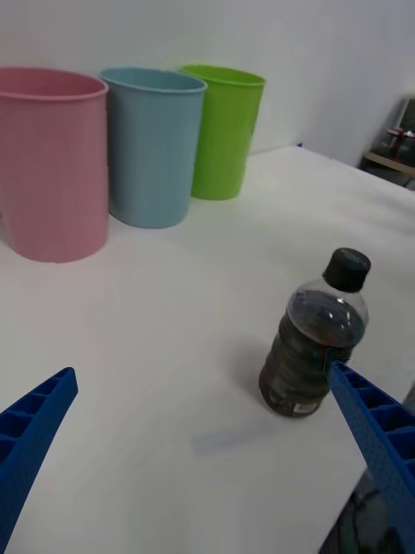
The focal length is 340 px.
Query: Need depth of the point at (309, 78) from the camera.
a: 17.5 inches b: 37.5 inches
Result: b
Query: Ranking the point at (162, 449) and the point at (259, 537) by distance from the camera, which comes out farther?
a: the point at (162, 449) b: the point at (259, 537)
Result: a
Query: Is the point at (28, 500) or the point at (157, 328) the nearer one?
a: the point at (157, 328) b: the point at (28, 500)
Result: b
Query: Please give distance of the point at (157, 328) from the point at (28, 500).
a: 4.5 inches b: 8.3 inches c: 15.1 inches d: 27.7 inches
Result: b
